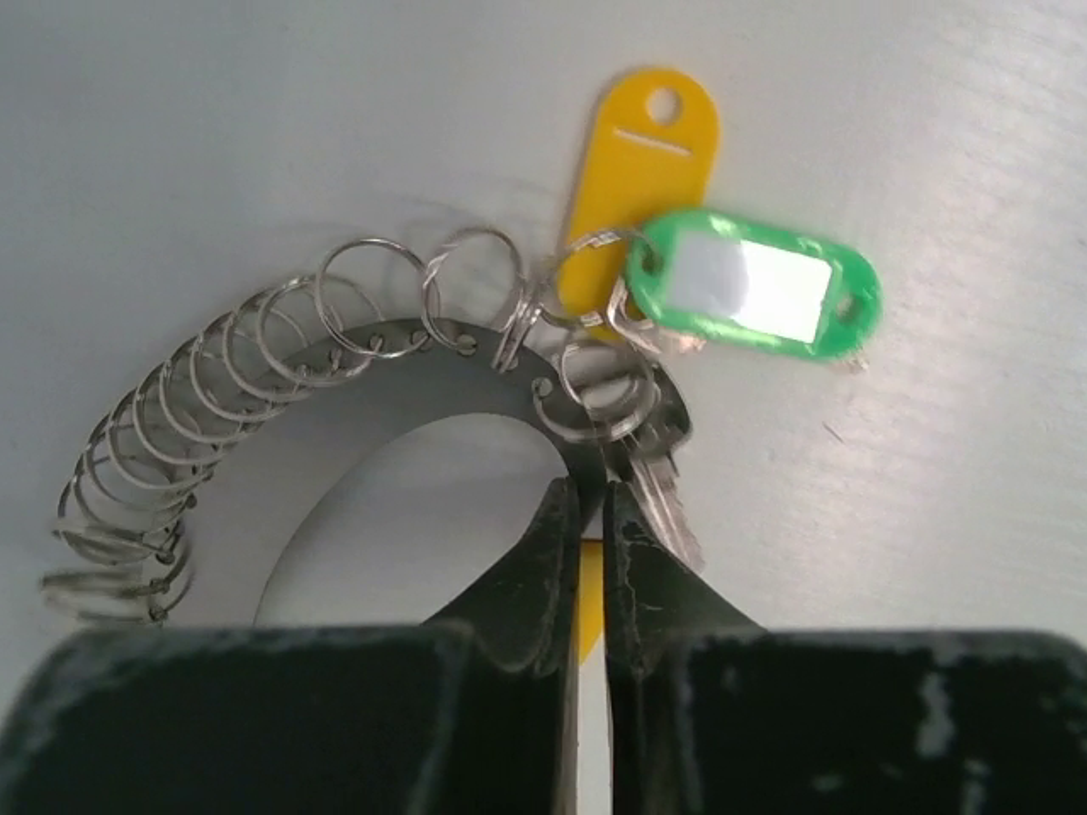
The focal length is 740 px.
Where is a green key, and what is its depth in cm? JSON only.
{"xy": [749, 284], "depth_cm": 13.5}
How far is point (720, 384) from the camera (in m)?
0.15
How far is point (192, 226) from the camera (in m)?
0.14
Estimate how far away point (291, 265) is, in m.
0.14
